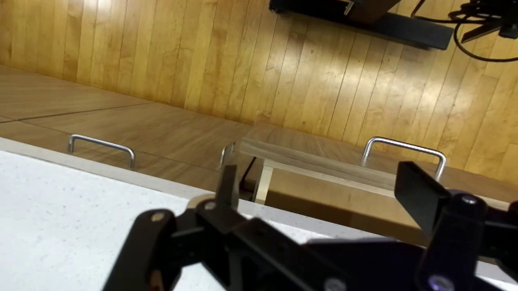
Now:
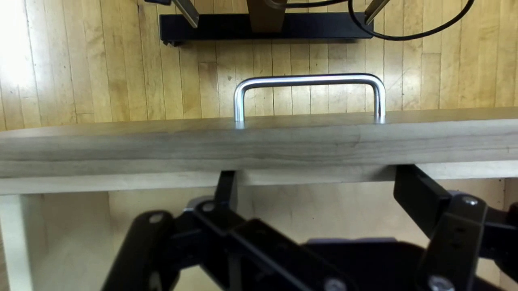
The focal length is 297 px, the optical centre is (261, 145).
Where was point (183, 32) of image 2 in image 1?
[287, 3]
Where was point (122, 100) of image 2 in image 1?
[219, 46]
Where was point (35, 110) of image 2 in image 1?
[148, 36]
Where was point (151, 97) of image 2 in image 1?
[243, 50]
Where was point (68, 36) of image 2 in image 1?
out of view
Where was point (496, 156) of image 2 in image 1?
out of view
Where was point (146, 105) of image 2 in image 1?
[237, 56]
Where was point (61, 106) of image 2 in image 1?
[169, 38]
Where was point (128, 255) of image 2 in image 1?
on the gripper
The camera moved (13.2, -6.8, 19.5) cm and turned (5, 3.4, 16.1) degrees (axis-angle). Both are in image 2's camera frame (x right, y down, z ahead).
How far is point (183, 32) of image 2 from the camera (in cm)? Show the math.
Match in image 1: (287, 3)
Lens distortion: small
Corrected for the turn = (287, 3) rotated by (-5, -3.4, -16.1) degrees = (234, 34)
Parallax in x = 234 − 183 = 51 px
Pixels from centre = 234 − 261 = -27 px
Depth = (focal length × move right − pixels from centre × move ahead) / parallax = (297 × 13.2 − (-27) × 19.5) / 51 = (3920.4 − (-526.5)) / 51 = 4446.9 / 51 = 87.2 cm
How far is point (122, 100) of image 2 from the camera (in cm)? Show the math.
Match in image 1: (219, 46)
Lens distortion: small
Corrected for the turn = (219, 46) rotated by (-5, -3.4, -16.1) degrees = (180, 90)
Parallax in x = 180 − 122 = 58 px
Pixels from centre = 180 − 261 = -81 px
Depth = (focal length × move right − pixels from centre × move ahead) / parallax = (297 × 13.2 − (-81) × 19.5) / 58 = (3920.4 − (-1579.5)) / 58 = 5499.9 / 58 = 94.8 cm
